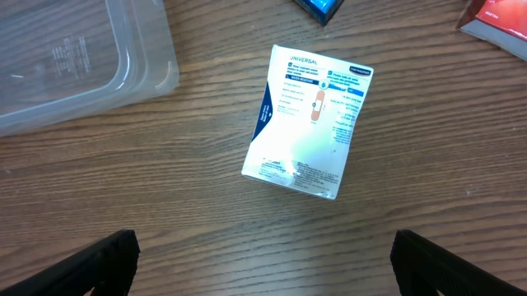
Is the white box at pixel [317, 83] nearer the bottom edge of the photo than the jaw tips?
No.
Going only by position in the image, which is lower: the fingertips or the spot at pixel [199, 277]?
The spot at pixel [199, 277].
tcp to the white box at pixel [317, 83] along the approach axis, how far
About 13.6 centimetres.
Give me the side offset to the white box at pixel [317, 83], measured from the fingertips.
4.3 centimetres to the right.
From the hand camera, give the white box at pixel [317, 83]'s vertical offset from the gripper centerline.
3.0 centimetres up.
